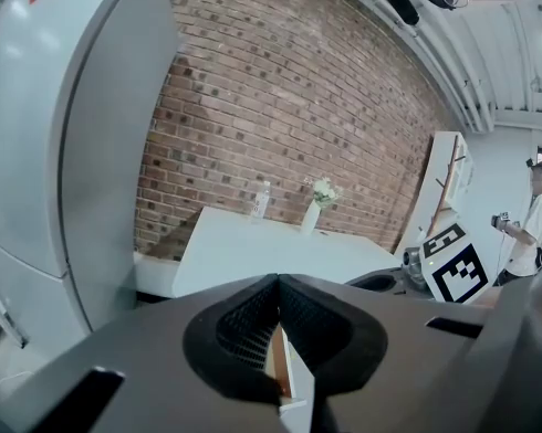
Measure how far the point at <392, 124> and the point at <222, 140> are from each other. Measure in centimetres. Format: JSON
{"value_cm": 125.2}
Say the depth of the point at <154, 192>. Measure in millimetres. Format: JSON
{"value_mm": 759}
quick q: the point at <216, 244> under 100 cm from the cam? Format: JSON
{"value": true}
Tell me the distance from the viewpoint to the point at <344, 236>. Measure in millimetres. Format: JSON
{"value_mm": 1128}
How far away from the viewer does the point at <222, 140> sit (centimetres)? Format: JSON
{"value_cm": 76.0}
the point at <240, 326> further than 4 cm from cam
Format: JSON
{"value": true}
